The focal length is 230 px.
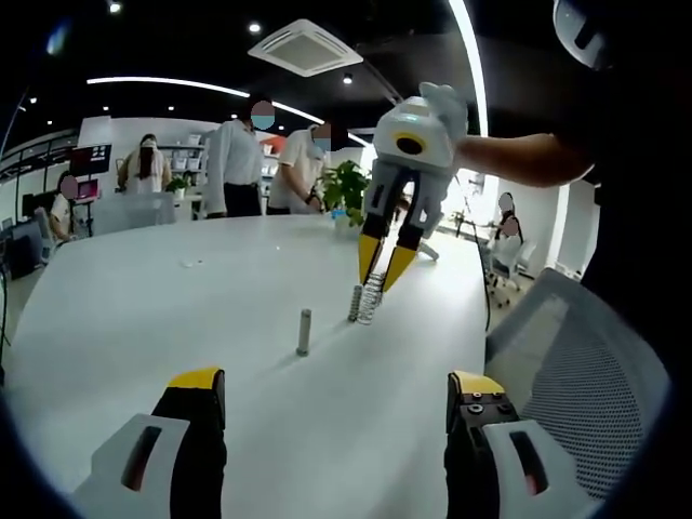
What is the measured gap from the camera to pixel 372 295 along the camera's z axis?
8.59 inches

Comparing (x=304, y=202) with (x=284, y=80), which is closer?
(x=304, y=202)

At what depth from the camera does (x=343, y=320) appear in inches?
13.52

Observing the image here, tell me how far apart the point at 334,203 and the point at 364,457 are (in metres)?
0.930

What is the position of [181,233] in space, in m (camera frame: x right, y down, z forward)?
(-0.598, -0.134, 0.701)

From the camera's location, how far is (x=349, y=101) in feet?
12.077

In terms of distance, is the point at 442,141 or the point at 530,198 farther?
the point at 530,198

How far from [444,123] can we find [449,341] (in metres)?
0.301

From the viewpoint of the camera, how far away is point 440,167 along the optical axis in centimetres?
18.4

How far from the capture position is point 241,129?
1015mm

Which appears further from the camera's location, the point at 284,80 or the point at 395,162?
the point at 284,80

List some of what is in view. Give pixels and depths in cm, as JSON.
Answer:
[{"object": "spring", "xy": [370, 302], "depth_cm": 22.1}]

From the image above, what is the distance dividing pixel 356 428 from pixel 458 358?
0.624 feet

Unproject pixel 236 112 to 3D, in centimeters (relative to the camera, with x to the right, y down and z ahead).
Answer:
(-230.5, -343.9, 380.5)

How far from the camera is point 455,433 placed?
0.203 feet

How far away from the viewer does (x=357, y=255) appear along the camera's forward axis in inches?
28.18

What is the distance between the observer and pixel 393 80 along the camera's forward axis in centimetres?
266.2

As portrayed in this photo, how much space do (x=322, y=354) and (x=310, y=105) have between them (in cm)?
518.6
